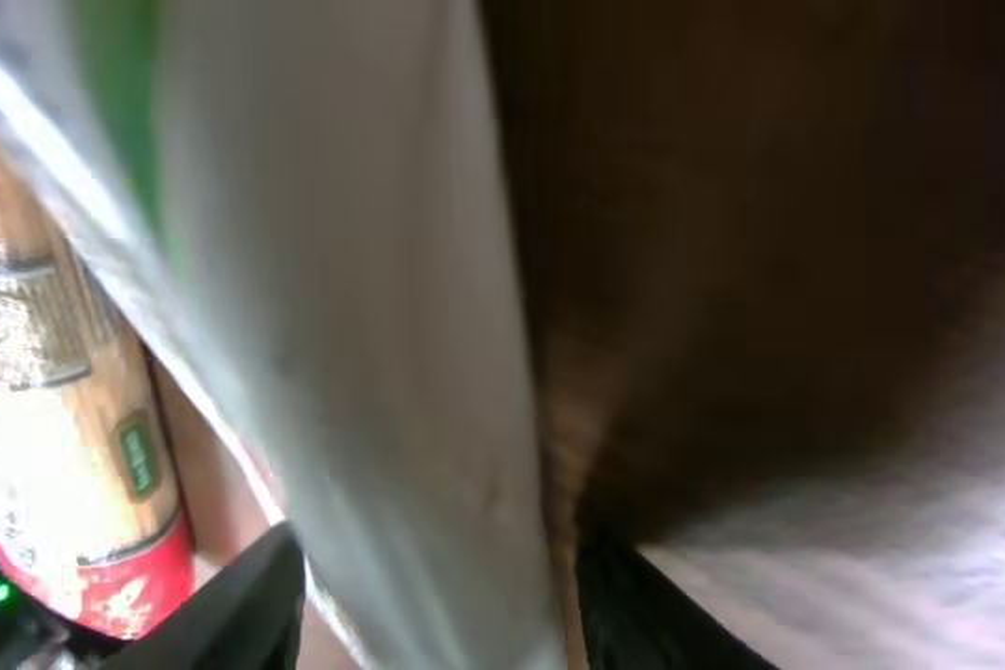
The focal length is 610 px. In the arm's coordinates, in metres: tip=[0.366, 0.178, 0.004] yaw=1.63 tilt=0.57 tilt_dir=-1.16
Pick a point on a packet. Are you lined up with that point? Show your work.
Packet: at (356, 335)
Where the gripper would land: (441, 554)
Error right in the image: about -0.012 m
Error up in the image: about 0.039 m
Image right, in the arm's axes = (cos(yaw), sin(yaw)) = (cos(1.63), sin(1.63)) = (-0.059, 0.998)
Image up, in the arm's axes = (-sin(yaw), cos(yaw)) = (-0.998, -0.059)
Move = error right * image right + error up * image up = -0.012 * (-0.059, 0.998) + 0.039 * (-0.998, -0.059) = (-0.038, -0.014) m
Goal = tip + move = (0.366, 0.178) + (-0.038, -0.014) = (0.328, 0.164) m
Distance to move = sqrt((-0.038)^2 + (-0.014)^2) = 0.040 m
Lined up (within 0.02 m)? 0.040 >= 0.02, so no
